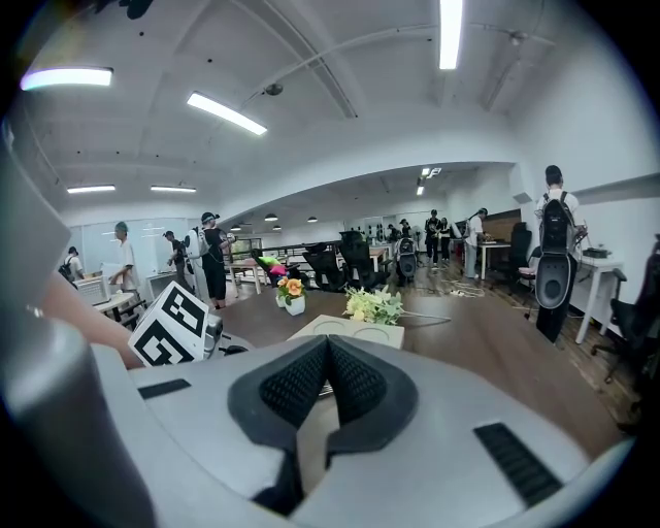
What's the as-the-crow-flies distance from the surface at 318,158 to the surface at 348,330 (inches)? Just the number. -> 129.6
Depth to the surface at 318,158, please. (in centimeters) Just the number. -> 276.9
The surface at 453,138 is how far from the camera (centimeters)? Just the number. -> 170.3
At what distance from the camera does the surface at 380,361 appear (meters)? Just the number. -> 0.072
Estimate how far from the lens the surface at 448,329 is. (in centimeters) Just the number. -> 35.8
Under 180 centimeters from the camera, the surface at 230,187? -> no
